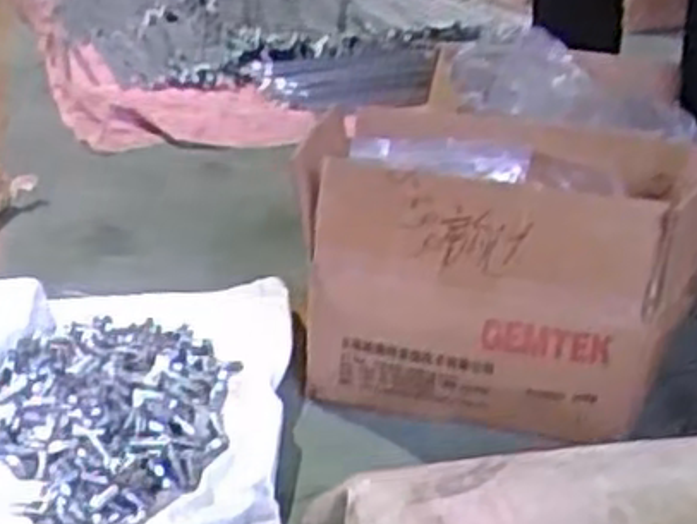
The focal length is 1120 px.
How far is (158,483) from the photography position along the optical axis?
1.05 m

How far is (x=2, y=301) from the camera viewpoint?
1.33 meters

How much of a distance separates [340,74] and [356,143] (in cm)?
130.8

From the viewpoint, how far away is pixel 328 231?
3.765ft

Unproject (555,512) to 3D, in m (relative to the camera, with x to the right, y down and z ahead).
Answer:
(0.105, 0.127, 0.569)

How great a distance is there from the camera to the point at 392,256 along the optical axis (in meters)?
1.14

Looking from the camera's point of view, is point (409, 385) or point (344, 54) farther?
point (344, 54)

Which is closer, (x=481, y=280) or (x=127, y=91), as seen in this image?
(x=481, y=280)

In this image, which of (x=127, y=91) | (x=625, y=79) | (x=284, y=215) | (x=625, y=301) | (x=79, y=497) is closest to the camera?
(x=79, y=497)

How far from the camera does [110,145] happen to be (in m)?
2.03

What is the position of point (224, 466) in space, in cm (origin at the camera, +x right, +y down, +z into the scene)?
(-12.2, 20.1, 109.4)

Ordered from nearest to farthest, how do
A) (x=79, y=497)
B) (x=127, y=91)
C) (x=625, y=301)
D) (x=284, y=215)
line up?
(x=79, y=497)
(x=625, y=301)
(x=284, y=215)
(x=127, y=91)

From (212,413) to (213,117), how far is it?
3.961 feet

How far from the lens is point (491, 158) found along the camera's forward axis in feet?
4.15

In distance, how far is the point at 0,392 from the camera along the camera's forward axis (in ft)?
3.91

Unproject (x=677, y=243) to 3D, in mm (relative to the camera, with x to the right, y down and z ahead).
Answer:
(322, -18, 1109)

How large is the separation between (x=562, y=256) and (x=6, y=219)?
894mm

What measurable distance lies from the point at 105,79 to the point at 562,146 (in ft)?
4.21

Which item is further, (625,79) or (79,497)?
(625,79)

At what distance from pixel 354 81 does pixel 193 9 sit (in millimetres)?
578

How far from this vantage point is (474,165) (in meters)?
1.25

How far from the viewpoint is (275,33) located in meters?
2.39

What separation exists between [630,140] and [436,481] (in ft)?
2.67
